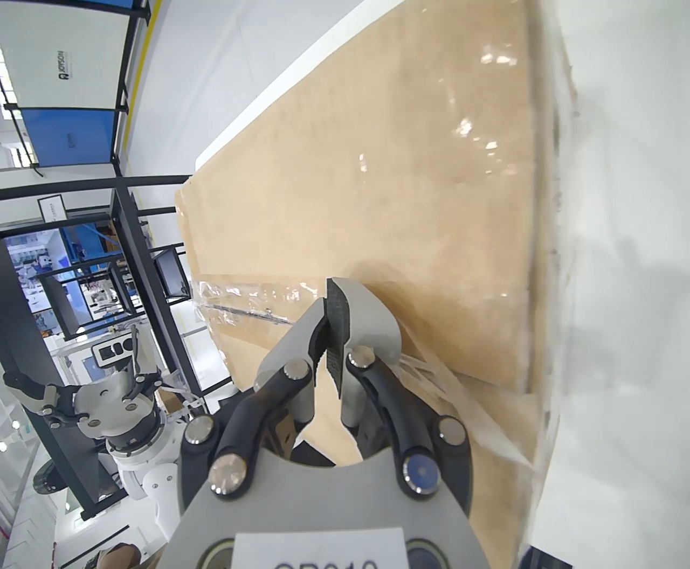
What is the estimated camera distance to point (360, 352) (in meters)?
0.084

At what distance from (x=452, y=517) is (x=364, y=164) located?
0.392 ft

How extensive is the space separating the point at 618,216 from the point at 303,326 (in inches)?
8.47

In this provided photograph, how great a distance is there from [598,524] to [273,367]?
0.355m

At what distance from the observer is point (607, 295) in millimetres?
177

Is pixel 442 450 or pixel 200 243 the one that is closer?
pixel 442 450

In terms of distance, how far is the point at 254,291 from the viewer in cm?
21.2

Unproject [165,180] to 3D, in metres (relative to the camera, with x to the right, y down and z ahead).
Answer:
(-0.475, -0.265, 0.682)

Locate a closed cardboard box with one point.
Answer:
(409, 161)

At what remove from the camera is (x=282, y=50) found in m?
1.124

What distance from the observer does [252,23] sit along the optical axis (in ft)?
3.972

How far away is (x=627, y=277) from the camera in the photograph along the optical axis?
0.548 feet

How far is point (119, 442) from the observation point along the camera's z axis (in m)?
0.290

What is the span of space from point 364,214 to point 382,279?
3.2cm

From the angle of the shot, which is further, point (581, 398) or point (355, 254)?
point (581, 398)

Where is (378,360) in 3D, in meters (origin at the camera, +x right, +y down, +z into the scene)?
(0.011, 0.026, 0.082)

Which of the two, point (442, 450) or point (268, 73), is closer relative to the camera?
point (442, 450)

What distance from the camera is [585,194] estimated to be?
0.559 feet
